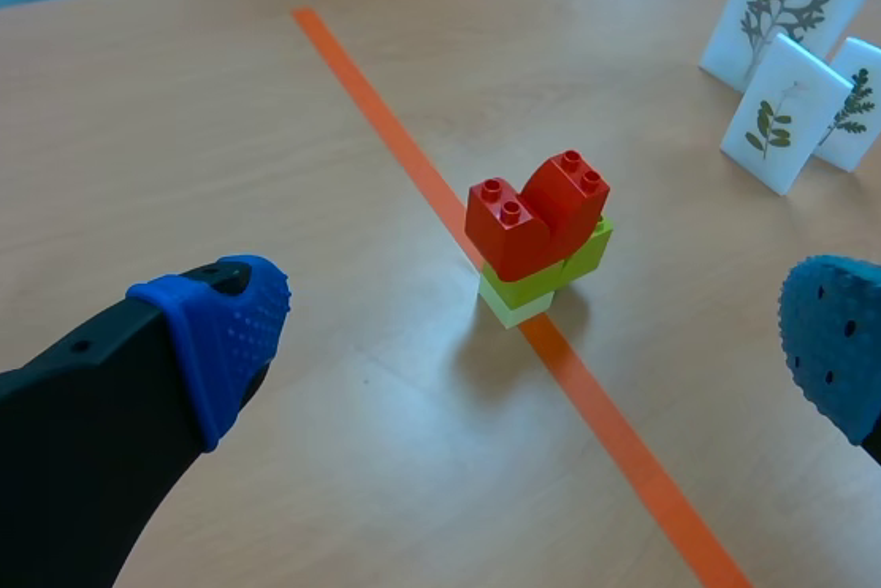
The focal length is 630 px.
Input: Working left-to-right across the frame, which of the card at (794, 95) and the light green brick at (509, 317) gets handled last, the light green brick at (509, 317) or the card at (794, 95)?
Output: The card.
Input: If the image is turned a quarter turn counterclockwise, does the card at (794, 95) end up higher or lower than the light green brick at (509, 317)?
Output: Higher.
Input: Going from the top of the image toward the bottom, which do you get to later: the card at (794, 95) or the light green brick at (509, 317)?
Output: The light green brick.
